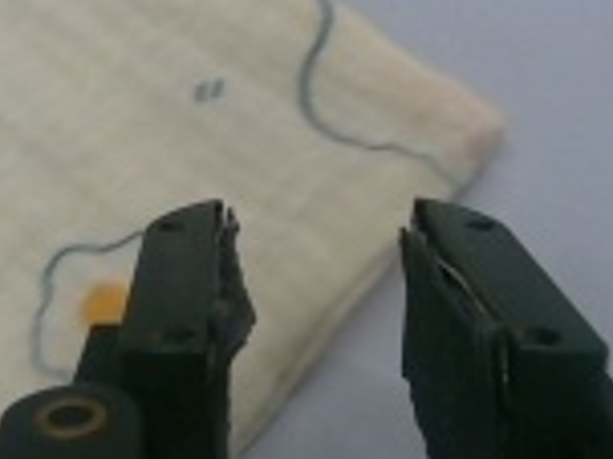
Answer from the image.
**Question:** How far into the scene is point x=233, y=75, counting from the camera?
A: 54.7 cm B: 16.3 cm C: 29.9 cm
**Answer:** B

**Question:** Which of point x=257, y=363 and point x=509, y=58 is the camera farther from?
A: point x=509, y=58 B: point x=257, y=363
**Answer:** A

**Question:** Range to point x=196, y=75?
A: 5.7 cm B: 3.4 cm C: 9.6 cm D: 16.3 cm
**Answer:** D

